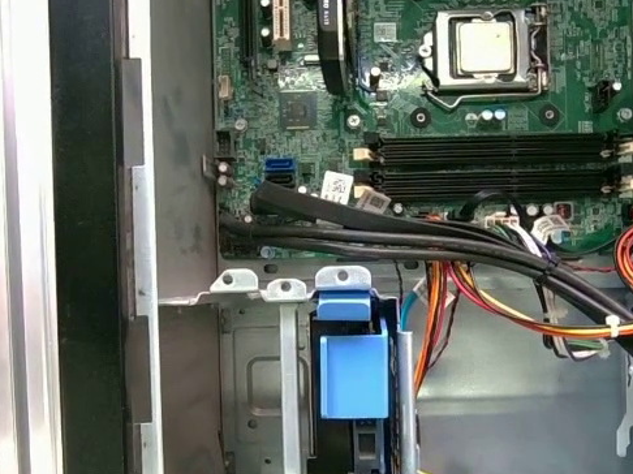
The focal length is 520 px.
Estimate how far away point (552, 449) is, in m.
0.317
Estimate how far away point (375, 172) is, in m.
0.288
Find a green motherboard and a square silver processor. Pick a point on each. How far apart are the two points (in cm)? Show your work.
Green motherboard: pixel (278, 111), depth ~ 30.2 cm
Square silver processor: pixel (483, 46), depth ~ 29.4 cm
Gap in the image plane ~ 12.4 cm
Depth gap = 30.2 - 29.4 = 0.8 cm
Total distance = sqrt(gap in the image plane**2 + depth gap**2) = sqrt(12.4**2 + 0.8**2) = 12.4 cm
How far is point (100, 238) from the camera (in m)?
0.146
